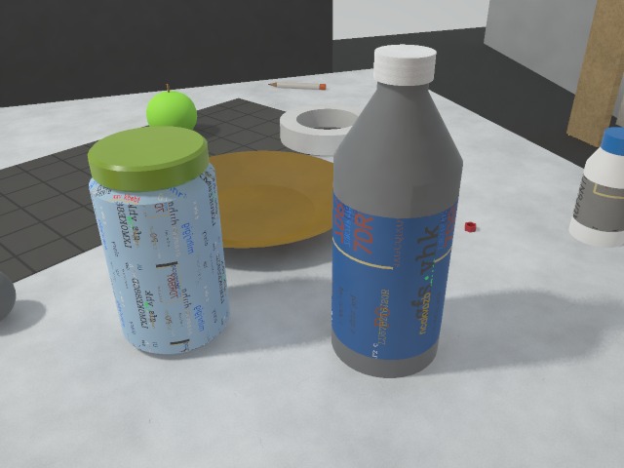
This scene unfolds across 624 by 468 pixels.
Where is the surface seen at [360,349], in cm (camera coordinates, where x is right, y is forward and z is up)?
(2.9, 33.4, -6.9)

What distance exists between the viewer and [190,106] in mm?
668

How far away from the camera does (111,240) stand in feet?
1.04

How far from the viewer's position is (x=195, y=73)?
3.776 ft

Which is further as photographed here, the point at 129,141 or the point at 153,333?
the point at 153,333

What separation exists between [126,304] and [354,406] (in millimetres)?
149

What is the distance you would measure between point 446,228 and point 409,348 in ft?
0.26

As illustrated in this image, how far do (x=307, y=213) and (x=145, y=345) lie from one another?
21.0 cm

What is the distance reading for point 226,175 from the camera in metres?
0.57

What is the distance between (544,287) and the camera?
0.42 m

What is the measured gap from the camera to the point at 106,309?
400 millimetres

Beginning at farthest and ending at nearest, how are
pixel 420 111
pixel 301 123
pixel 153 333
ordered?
1. pixel 301 123
2. pixel 153 333
3. pixel 420 111

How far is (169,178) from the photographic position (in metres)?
0.30

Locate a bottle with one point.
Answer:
(393,221)

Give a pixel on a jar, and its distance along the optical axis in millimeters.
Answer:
(161, 236), 309 millimeters

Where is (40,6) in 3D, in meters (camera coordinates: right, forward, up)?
(-0.487, 1.001, 0.408)

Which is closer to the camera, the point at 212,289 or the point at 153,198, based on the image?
the point at 153,198

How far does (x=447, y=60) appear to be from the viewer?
15.110ft

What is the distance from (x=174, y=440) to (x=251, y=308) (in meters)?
0.12
